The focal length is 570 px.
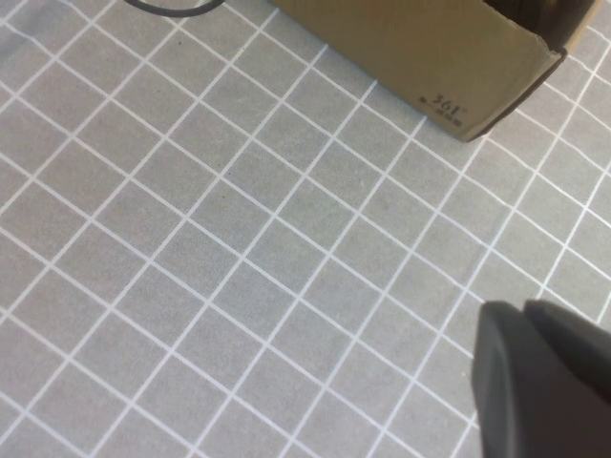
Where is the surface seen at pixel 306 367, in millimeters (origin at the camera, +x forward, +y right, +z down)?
(382, 6, 88)

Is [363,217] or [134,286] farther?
[363,217]

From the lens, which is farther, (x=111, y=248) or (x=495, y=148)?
(x=495, y=148)

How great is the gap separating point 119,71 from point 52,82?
0.151 ft

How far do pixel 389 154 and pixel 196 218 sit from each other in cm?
15.5

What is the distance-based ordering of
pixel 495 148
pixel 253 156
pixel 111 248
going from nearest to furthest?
pixel 111 248 < pixel 253 156 < pixel 495 148

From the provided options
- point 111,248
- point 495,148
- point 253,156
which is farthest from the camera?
point 495,148

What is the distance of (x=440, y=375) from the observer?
0.396m

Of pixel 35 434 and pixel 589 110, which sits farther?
pixel 589 110

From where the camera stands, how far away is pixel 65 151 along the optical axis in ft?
1.295

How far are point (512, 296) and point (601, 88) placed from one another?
0.209m

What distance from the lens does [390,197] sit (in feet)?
1.404

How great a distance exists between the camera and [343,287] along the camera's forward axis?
402 mm

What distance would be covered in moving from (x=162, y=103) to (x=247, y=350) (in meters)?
0.187

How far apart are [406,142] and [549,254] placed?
0.137m

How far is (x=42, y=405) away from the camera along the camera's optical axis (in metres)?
0.349

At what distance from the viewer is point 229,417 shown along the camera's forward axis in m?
0.365

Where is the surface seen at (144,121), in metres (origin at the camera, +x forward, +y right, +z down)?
(0.411, -0.109, -0.082)

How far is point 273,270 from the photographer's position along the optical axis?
15.61 inches

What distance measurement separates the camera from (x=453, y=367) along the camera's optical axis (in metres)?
0.399

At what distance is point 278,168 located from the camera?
419 mm

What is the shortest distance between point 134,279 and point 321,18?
235mm

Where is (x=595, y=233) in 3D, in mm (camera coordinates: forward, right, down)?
(450, 231, -2)
